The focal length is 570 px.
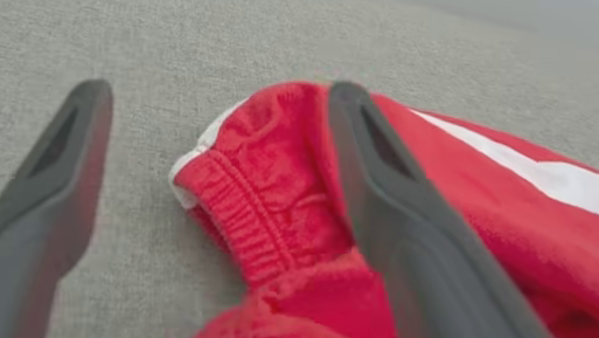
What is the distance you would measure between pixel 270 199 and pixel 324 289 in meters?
0.047

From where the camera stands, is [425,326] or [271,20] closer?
[425,326]

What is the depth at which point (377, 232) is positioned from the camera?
8.5cm

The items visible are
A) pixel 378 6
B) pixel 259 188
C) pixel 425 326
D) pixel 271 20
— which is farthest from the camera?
pixel 378 6

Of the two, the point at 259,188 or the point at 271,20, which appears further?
the point at 271,20

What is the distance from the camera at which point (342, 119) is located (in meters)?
0.096

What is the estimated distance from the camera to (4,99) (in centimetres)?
21.8

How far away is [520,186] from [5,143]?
0.194m

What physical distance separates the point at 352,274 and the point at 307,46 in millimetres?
198

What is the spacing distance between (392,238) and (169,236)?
0.142 m

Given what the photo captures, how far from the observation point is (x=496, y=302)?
0.070 meters

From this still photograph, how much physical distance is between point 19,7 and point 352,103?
22.6 cm

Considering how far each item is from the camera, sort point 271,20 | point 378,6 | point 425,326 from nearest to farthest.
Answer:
1. point 425,326
2. point 271,20
3. point 378,6

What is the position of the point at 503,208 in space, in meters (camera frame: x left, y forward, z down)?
(-0.069, 0.209, 0.012)

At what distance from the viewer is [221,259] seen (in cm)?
21.2

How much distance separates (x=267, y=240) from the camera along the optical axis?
0.184m

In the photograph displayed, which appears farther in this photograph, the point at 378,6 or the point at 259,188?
the point at 378,6

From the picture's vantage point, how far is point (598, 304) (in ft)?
0.671

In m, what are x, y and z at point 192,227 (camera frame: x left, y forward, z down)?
(0.040, 0.216, 0.021)

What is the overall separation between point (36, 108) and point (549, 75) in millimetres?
354

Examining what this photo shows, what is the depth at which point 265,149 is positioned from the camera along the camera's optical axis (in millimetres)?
196

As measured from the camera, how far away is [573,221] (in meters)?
0.230

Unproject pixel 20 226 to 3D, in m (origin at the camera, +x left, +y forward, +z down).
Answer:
(0.035, 0.072, 0.007)
